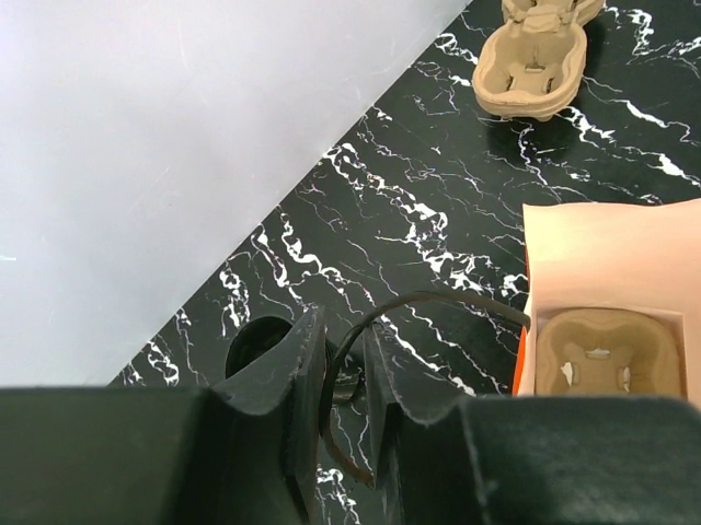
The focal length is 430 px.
If I'm looking through this camera, how far away is the spot at (620, 36)?
A. 24.7cm
B. 48.5cm
C. 12.6cm
Answer: B.
what is distance of the spot at (162, 288) to the camera
A. 59.4cm
B. 38.5cm
C. 25.0cm
Answer: A.
What's the straight distance from the spot at (105, 59) over to the spot at (528, 16)?
A. 22.2cm
B. 11.5cm
C. 43.0cm
D. 83.3cm
Answer: C.
distance from the spot at (527, 45) to the spot at (162, 288)?
A. 30.5cm
B. 55.2cm
C. 100.0cm
D. 181.0cm
Answer: B.
Kindly provide the distance between the spot at (620, 36) and the spot at (423, 151).
A. 25.4cm
B. 41.9cm
C. 15.4cm
Answer: A.
